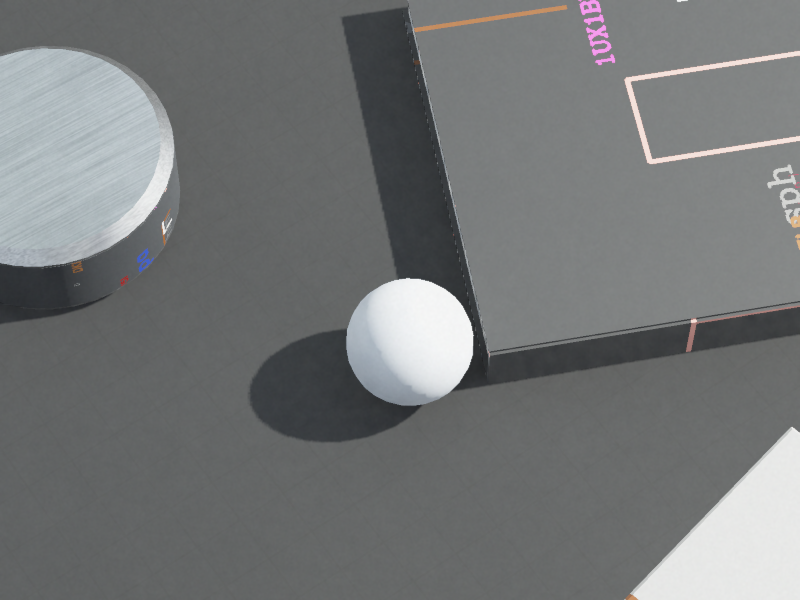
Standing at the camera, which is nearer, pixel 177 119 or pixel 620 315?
pixel 620 315

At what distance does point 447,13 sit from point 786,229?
0.452 feet

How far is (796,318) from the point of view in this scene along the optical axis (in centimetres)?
83.6

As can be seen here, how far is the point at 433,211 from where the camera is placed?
86.9cm

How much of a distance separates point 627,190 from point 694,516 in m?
0.110

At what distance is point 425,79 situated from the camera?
35.04 inches

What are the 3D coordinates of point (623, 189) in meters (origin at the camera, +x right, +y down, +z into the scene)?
(0.072, -0.036, 0.849)

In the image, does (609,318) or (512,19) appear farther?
(512,19)

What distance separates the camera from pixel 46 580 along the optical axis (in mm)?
802

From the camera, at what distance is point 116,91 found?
2.790 feet

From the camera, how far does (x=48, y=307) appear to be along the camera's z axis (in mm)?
844

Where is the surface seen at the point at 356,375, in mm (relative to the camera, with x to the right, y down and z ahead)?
(-14, 24, 817)

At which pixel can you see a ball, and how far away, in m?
(409, 342), 0.801 m

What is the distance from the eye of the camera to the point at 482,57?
2.873ft

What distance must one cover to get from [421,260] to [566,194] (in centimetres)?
5.3

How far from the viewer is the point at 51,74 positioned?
85.4cm

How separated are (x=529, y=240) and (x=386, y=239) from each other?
5.2 centimetres

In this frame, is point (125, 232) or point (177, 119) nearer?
point (125, 232)
